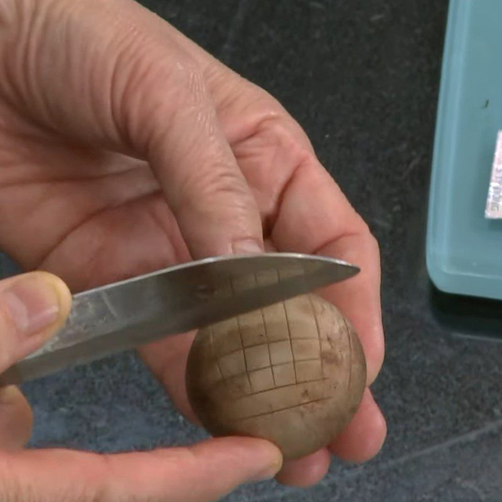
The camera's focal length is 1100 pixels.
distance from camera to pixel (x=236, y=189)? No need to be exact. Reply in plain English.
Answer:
The depth is 31 cm.
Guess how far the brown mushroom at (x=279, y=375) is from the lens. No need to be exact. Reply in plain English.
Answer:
It's about 31 cm away.
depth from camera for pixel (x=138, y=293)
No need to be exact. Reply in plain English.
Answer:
Looks like 28 cm.
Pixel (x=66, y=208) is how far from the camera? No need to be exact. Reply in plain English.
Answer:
It's 38 cm away.
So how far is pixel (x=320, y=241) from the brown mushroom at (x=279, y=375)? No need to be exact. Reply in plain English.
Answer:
Close to 8 cm.
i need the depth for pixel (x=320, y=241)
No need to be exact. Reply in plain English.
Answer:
Depth: 38 cm.
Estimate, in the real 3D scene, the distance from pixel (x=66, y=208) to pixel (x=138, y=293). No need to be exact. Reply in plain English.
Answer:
Estimated: 11 cm.
